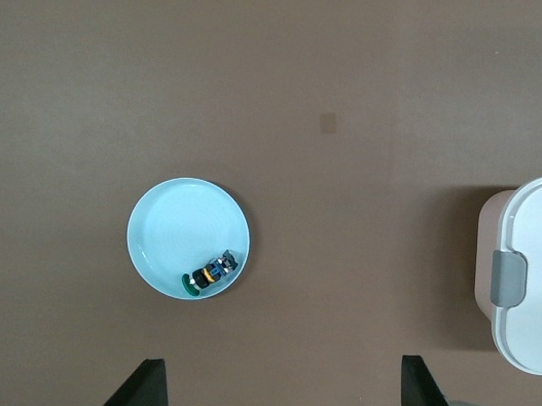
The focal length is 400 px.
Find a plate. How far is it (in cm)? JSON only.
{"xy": [186, 220], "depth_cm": 60.6}
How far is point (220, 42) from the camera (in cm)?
58.2
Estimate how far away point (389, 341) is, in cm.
62.2
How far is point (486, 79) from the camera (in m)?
0.579
